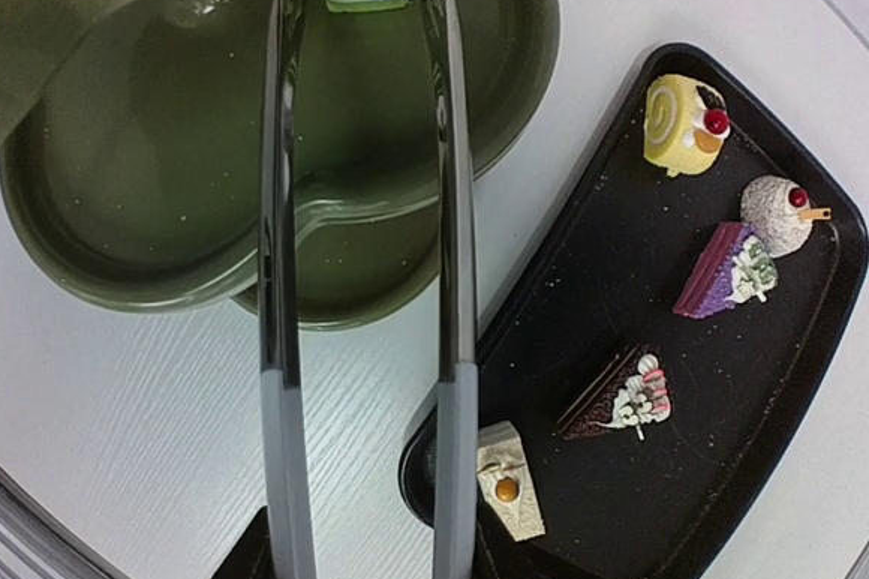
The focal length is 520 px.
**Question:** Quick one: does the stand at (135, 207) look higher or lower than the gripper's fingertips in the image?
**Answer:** Higher.

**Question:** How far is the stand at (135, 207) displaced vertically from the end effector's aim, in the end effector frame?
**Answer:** Up by 0.033 meters.

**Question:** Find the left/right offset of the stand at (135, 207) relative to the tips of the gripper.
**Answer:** Left by 0.083 meters.

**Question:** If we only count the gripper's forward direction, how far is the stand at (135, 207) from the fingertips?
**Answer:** About 0.098 meters.

